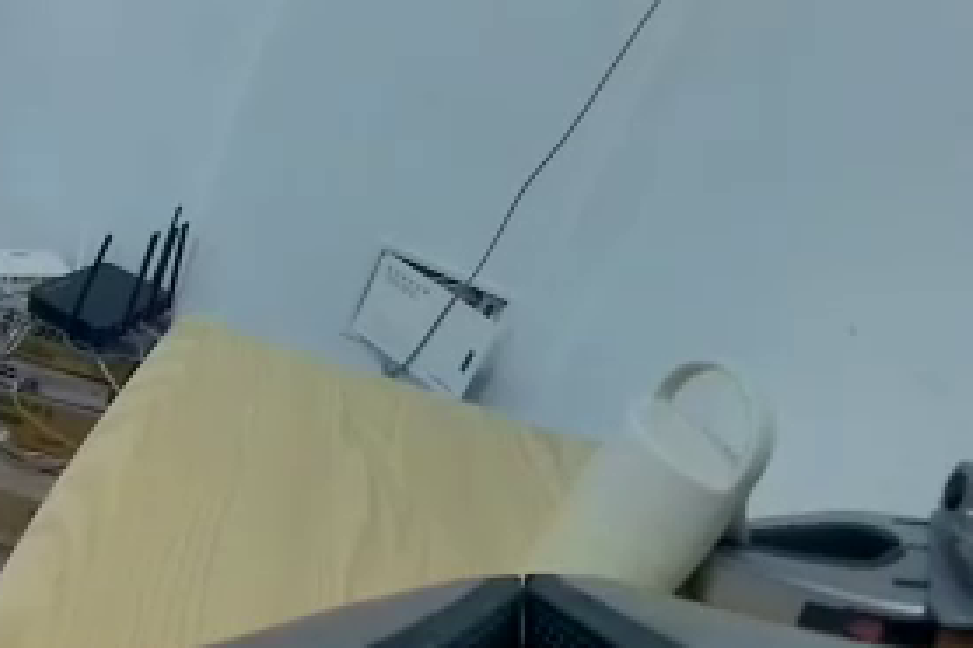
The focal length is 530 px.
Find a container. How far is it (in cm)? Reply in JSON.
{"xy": [663, 474], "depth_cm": 17.4}
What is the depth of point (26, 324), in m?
0.737
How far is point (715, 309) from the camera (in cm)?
72.4
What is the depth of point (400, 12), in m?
0.839
